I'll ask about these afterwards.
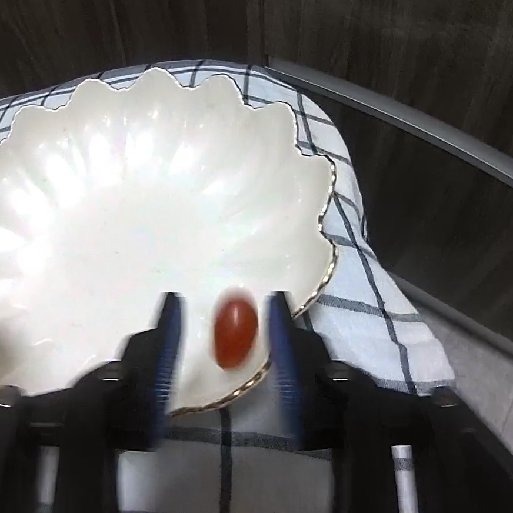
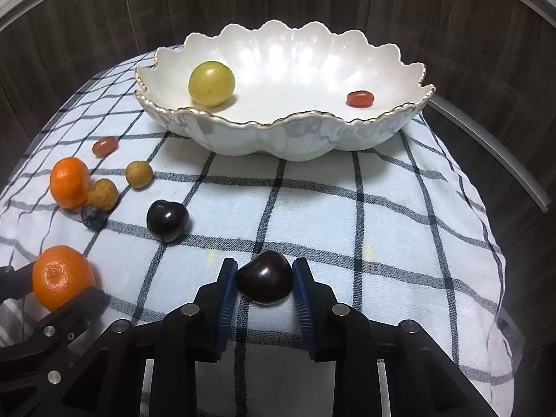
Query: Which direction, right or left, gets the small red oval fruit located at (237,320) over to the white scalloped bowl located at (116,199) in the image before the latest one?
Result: Left.
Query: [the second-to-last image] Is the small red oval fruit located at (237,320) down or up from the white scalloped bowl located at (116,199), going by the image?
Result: Down.
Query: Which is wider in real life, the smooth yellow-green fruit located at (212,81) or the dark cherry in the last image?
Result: The smooth yellow-green fruit.
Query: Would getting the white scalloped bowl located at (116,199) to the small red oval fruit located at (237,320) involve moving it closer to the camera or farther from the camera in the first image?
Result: Closer.
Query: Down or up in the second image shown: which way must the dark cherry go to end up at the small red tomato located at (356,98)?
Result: Up.
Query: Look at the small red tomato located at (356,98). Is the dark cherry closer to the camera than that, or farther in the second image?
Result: Closer.
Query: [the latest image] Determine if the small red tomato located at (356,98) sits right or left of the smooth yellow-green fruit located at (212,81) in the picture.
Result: Right.
